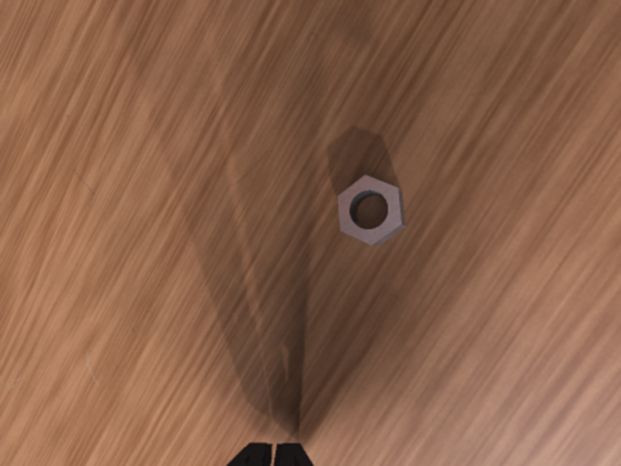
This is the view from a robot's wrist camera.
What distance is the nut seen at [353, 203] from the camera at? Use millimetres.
108
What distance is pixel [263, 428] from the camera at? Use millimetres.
119
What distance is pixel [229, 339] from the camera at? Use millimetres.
125
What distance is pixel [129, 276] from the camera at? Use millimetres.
141
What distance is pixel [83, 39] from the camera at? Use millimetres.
157
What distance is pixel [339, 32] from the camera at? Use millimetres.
120
